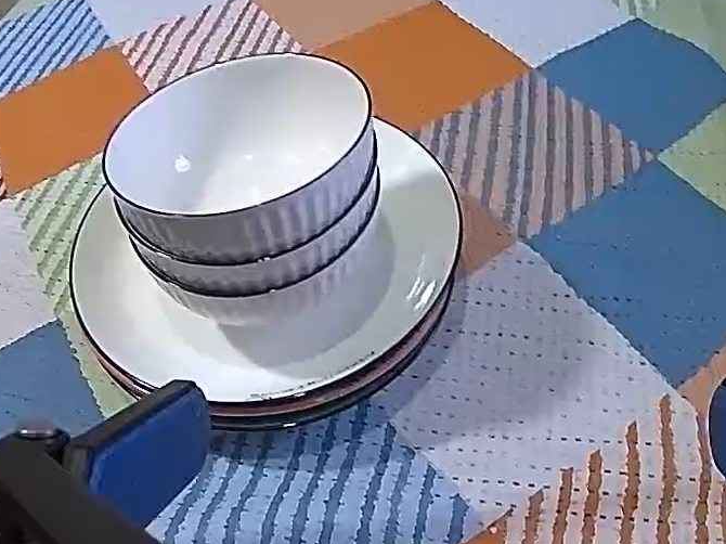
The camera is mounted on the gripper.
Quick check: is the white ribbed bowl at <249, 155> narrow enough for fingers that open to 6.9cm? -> No
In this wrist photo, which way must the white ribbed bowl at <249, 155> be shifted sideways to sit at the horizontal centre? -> Right
